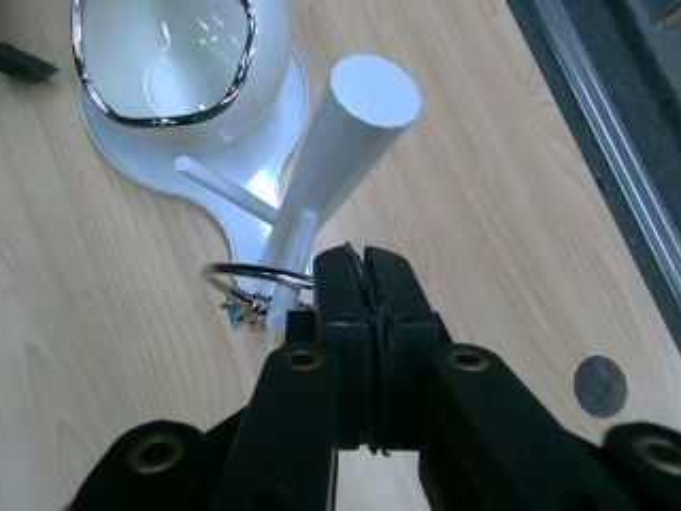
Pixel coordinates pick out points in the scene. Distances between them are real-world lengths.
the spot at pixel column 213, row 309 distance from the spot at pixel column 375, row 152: 25 cm
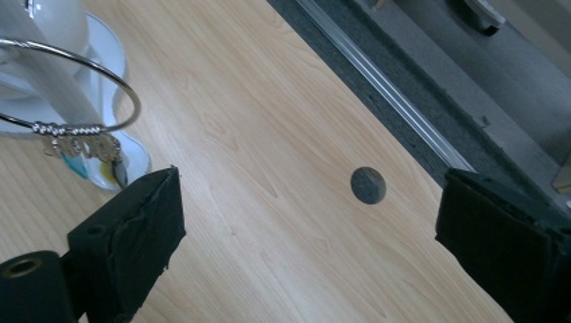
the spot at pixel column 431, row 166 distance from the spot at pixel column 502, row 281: 125 cm
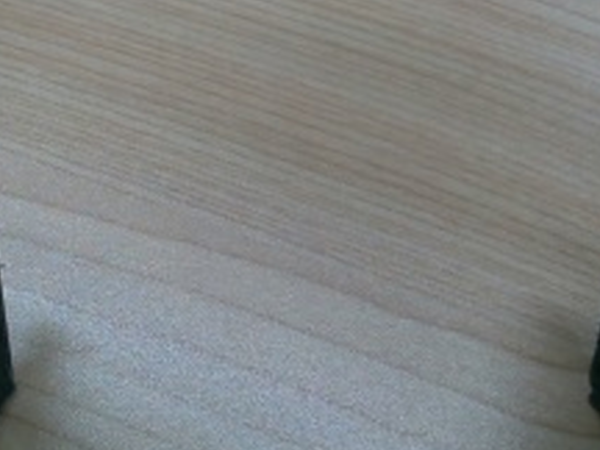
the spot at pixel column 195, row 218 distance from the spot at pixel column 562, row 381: 7 cm
